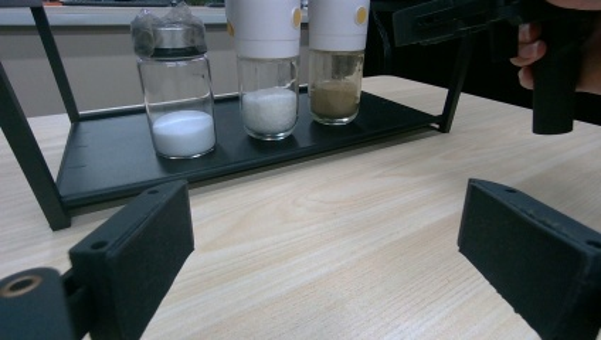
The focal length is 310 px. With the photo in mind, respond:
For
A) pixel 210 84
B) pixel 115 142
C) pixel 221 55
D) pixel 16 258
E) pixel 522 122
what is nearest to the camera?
pixel 16 258

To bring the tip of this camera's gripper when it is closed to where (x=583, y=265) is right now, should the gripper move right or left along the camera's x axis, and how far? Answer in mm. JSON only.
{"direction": "right", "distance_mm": 43}

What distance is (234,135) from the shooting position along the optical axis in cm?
32.5

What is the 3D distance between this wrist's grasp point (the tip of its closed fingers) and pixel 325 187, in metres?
0.141

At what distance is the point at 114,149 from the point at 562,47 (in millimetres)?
366

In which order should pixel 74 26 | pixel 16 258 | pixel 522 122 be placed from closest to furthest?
pixel 16 258 → pixel 522 122 → pixel 74 26

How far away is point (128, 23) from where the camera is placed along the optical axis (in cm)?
131.1

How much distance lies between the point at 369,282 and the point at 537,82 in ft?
0.628

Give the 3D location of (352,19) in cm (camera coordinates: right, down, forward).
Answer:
(4.9, -14.4, 29.2)

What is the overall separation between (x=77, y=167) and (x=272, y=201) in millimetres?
169

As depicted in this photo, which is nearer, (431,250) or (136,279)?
(136,279)

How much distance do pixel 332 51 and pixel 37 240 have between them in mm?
279

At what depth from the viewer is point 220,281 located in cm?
16.7

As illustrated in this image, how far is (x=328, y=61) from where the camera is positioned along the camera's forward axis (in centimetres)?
31.3

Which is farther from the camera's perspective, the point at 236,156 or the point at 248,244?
the point at 236,156

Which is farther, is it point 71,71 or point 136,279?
point 71,71

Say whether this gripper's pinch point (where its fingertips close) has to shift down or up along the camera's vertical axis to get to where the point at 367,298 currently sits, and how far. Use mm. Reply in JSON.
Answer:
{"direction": "down", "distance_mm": 59}

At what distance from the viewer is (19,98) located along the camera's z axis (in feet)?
4.117

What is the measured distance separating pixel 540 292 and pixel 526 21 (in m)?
0.184

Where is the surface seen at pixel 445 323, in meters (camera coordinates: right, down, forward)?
(0.070, 0.074, 0.147)

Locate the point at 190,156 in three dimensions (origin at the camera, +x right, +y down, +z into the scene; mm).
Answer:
(-97, -12, 273)

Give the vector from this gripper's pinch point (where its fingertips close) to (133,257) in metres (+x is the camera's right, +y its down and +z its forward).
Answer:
(-0.046, 0.012, -0.046)

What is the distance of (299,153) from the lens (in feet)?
0.931

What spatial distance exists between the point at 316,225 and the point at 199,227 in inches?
3.12

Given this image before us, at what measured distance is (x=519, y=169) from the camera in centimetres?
29.0

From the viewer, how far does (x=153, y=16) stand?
0.751 feet

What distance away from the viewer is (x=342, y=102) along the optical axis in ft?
1.090
